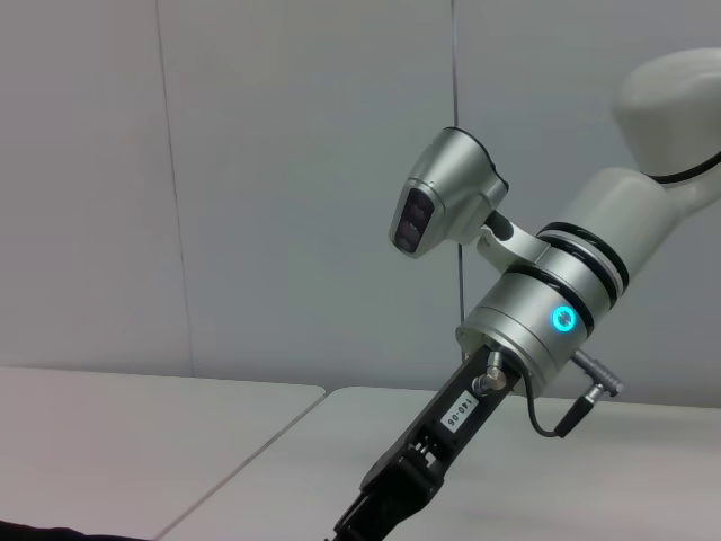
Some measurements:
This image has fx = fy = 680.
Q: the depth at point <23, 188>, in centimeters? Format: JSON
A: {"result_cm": 91.8}
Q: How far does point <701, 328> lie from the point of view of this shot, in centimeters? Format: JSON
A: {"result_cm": 69.0}
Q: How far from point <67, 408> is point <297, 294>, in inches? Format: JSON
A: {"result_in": 11.9}
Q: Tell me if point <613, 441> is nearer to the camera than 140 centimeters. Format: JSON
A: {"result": true}
